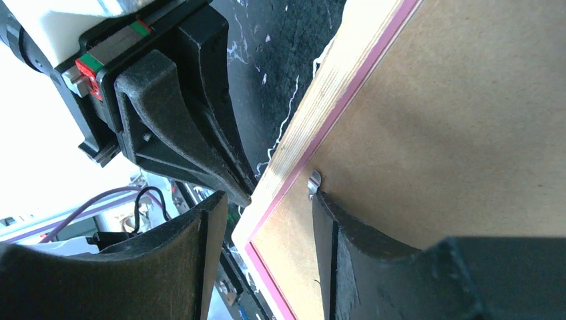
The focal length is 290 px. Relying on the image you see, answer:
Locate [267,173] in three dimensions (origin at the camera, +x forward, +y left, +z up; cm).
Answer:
(17.0, 0.9, -0.6)

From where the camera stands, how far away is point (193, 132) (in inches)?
5.83

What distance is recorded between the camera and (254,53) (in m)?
0.176

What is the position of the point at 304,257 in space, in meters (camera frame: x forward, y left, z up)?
(0.188, -0.014, -0.062)

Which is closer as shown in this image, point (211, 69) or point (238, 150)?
point (211, 69)

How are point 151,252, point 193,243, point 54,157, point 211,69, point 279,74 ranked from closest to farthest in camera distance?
point 151,252, point 193,243, point 211,69, point 279,74, point 54,157

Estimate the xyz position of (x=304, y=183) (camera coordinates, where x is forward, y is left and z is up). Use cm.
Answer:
(16.0, -1.2, -1.1)

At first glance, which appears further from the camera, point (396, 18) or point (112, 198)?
point (112, 198)

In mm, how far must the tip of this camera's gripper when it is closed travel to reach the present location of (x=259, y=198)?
41

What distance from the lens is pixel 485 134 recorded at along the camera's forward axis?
0.085m

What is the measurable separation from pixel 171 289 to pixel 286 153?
9.0 centimetres

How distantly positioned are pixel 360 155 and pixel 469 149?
0.043 m

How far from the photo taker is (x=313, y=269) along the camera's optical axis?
0.184m

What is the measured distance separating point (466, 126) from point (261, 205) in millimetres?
132

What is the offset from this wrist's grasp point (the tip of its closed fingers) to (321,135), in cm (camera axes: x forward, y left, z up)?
(-1.7, -2.5, 3.0)

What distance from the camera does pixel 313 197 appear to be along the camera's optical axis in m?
0.142

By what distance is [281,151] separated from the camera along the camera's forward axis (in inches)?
6.00

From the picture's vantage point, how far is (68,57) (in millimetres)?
103

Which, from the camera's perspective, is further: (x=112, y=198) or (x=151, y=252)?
(x=112, y=198)

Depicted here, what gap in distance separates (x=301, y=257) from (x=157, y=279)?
0.138m

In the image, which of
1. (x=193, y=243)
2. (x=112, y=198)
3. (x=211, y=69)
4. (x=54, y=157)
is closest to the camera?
(x=193, y=243)

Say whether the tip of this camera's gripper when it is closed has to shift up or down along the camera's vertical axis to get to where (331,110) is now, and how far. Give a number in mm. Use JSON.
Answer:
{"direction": "up", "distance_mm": 39}

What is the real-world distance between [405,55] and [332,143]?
50 millimetres

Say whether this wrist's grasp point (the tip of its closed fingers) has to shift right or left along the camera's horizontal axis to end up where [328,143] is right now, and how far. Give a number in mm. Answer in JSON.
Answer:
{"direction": "right", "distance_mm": 29}

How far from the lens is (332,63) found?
11.0cm

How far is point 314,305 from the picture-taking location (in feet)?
0.643

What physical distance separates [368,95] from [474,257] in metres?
0.087
